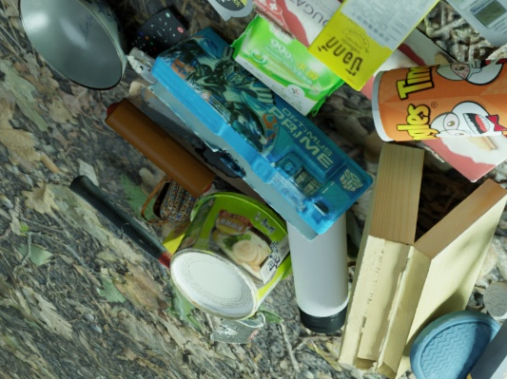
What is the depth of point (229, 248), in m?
1.010
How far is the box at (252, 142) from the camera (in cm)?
90.9
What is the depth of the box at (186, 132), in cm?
101.3
